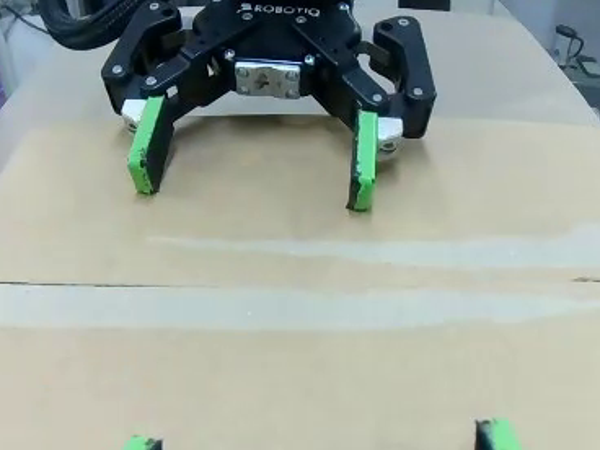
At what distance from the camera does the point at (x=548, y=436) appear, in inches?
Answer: 6.0 inches
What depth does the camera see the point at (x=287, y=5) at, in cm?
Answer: 28.0 centimetres
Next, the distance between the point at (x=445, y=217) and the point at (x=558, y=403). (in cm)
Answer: 9.8 centimetres
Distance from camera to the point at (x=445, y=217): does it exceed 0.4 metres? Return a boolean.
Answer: false
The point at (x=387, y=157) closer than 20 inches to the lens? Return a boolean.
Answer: true
